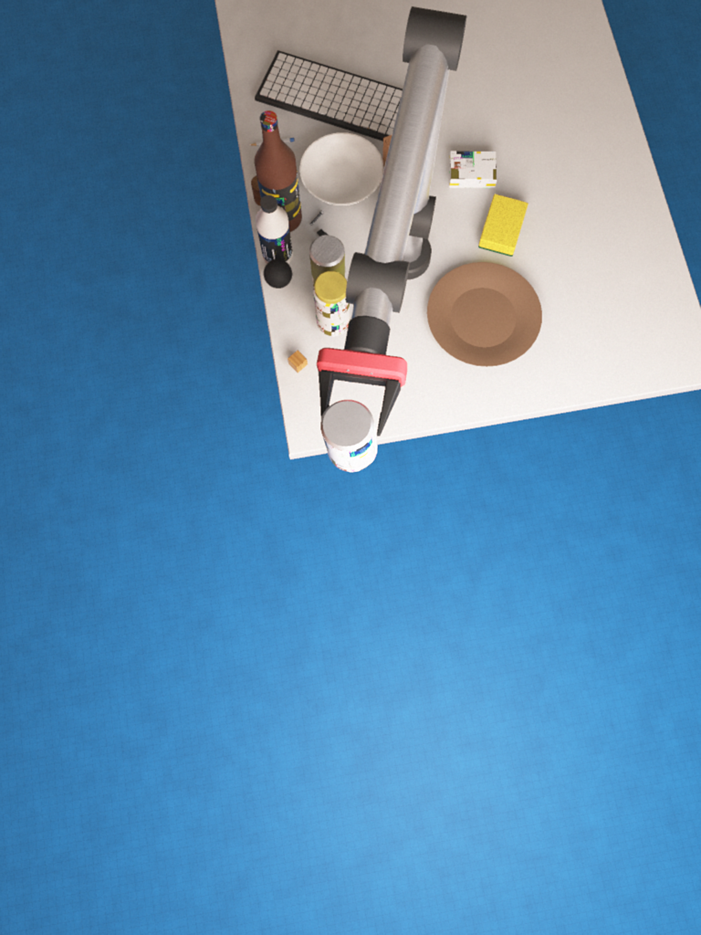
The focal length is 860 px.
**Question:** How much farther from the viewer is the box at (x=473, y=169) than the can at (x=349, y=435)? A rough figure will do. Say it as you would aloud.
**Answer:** fifty-eight centimetres

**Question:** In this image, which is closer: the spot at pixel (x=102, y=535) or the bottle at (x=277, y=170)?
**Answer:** the bottle at (x=277, y=170)

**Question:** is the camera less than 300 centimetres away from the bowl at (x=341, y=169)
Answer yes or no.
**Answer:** yes

